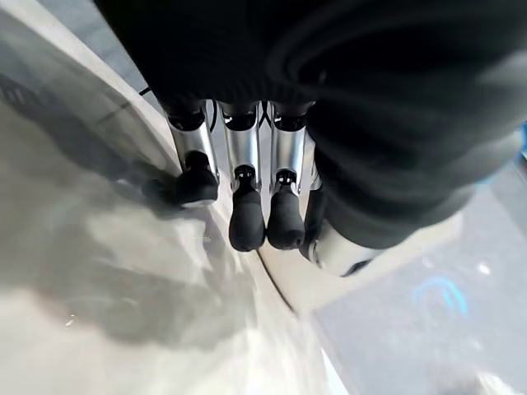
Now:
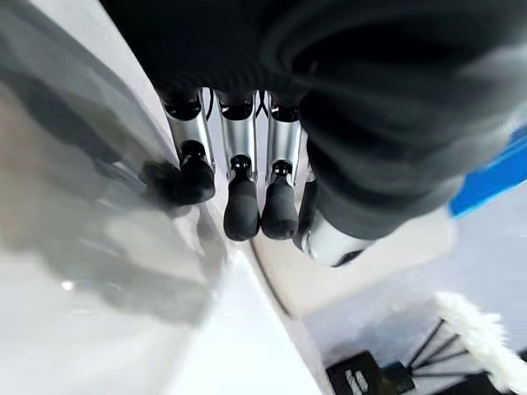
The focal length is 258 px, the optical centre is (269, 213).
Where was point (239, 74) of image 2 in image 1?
on the gripper
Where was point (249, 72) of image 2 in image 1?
on the gripper
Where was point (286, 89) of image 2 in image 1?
on the gripper
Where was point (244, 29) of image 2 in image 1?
on the gripper
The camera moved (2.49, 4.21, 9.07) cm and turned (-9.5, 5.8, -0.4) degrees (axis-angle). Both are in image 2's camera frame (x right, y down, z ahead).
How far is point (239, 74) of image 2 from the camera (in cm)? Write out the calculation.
In image 1: it moves with the camera, so can't triangulate
Estimated depth ≈ 7.3 cm
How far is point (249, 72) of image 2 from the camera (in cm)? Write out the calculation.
In image 1: it moves with the camera, so can't triangulate
Estimated depth ≈ 7.1 cm
